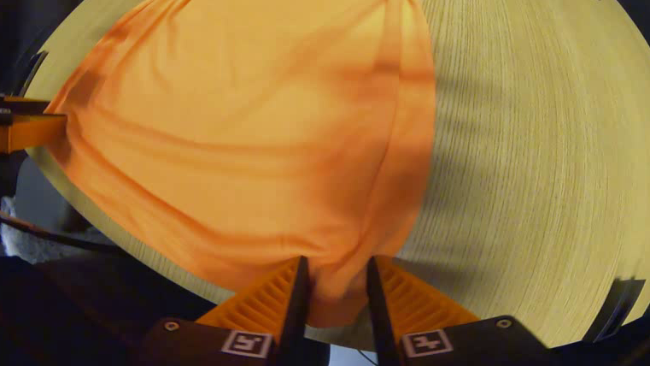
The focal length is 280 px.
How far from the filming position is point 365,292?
5.12 inches

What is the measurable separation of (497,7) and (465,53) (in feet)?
0.350

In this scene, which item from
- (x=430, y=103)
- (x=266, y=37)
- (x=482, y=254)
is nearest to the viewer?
(x=482, y=254)

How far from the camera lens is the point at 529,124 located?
14.5 cm

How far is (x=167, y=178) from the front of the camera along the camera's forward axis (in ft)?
0.492

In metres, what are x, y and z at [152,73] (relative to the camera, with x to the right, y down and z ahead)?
(-0.139, -0.093, 0.171)

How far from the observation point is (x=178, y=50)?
0.175 meters

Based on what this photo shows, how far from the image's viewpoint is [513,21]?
16.8 centimetres

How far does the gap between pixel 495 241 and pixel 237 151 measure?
159 millimetres

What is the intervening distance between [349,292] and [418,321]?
2.04 inches

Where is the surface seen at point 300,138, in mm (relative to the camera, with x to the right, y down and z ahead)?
(-14, -28, 151)

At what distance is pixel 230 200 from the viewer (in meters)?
0.146

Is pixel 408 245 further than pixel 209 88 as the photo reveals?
No

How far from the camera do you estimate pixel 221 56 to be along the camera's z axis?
0.560 feet

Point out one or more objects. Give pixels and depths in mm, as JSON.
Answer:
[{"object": "shirt", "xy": [262, 91], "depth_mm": 161}]

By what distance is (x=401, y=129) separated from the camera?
14.9 centimetres

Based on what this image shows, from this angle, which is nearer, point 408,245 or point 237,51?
point 408,245

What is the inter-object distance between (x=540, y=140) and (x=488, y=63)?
0.074 meters
